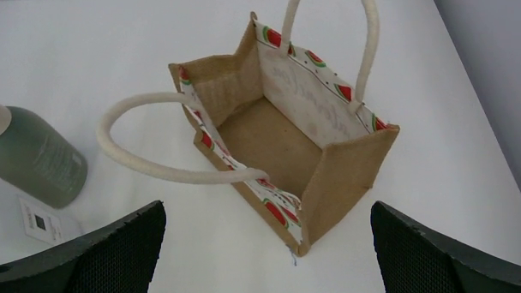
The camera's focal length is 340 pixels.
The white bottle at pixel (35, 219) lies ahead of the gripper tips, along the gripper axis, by 8.8 centimetres.
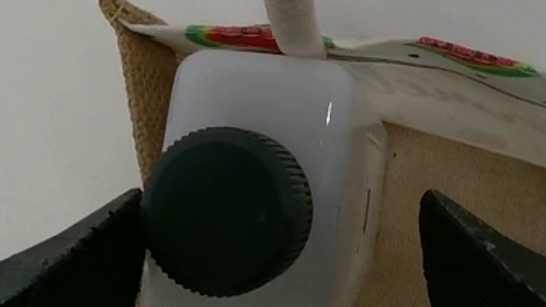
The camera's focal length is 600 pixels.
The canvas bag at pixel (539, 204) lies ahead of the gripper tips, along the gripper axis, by 6.5 centimetres.
